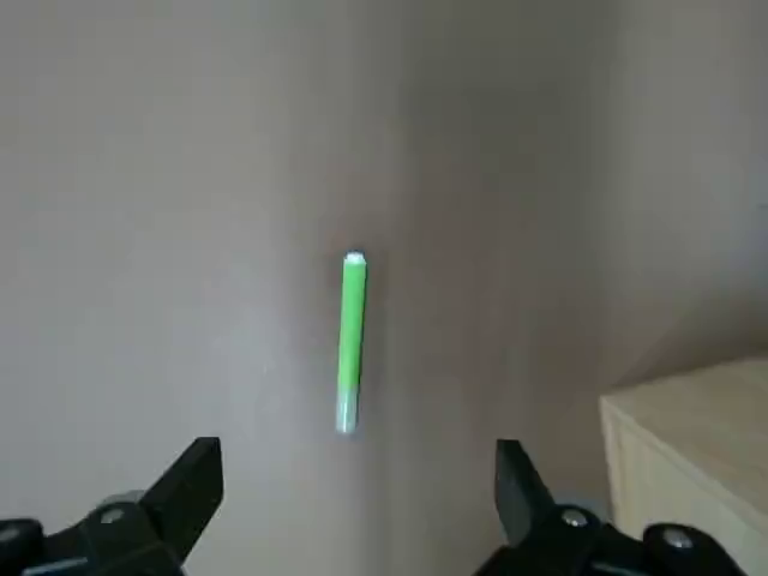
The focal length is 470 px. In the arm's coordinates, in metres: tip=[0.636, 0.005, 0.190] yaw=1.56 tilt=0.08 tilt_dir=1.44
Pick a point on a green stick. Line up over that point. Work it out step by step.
Green stick: pixel (351, 341)
Going straight down, the gripper lands at: (359, 330)
Gap right in the picture ≈ -0.006 m
Gap up in the picture ≈ -0.008 m
Picture right, in the arm's axes = (cos(yaw), sin(yaw)) = (cos(1.56), sin(1.56)) = (0.011, 1.000)
Picture up, in the arm's axes = (-sin(yaw), cos(yaw)) = (-1.000, 0.011)
Move = gap right × picture right + gap up × picture up = -0.006 × (0.011, 1.000) + (-0.008) × (-1.000, 0.011) = (0.008, -0.006) m
New position = tip + move = (0.636, 0.005) + (0.008, -0.006) = (0.644, -0.001) m
Length of the move = √(0.008² + (-0.006)²) = 0.010 m
Already lined up (within 0.02 m)? 0.010 < 0.02, so yes
